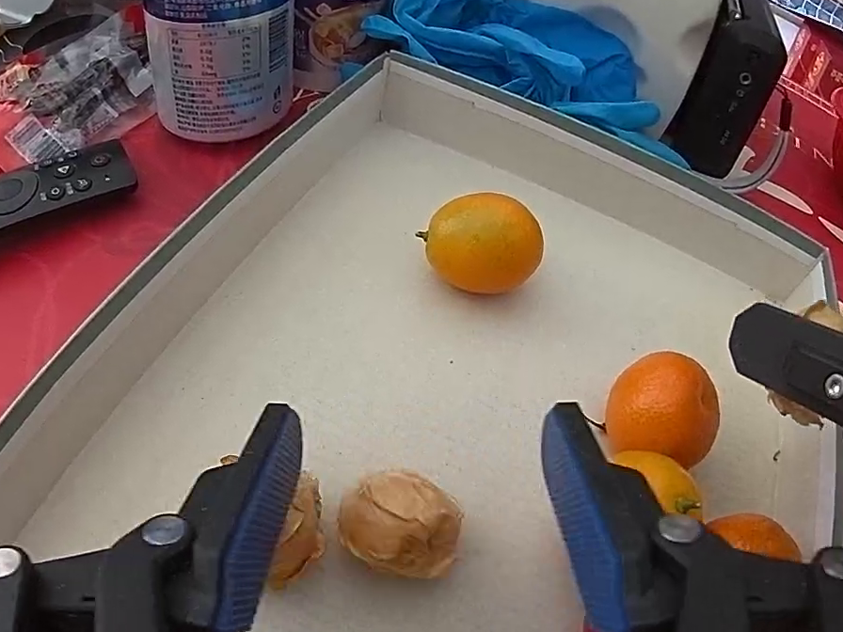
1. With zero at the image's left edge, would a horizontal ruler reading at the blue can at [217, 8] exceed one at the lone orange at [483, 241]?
no
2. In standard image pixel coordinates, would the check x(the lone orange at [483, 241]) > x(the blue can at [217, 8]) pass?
yes
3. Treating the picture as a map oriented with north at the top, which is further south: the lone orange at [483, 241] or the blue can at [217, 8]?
the lone orange
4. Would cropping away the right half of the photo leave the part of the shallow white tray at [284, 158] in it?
yes
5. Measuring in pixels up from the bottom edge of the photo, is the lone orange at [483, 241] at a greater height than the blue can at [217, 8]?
no
